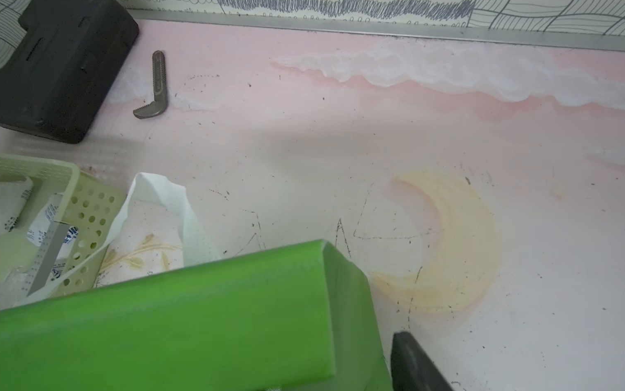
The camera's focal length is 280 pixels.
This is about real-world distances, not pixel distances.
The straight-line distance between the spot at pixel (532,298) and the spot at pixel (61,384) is 0.35 metres.
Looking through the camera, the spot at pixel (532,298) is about 0.27 metres away.
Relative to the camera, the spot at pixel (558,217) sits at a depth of 0.28 metres.
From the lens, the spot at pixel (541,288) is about 0.27 metres away.
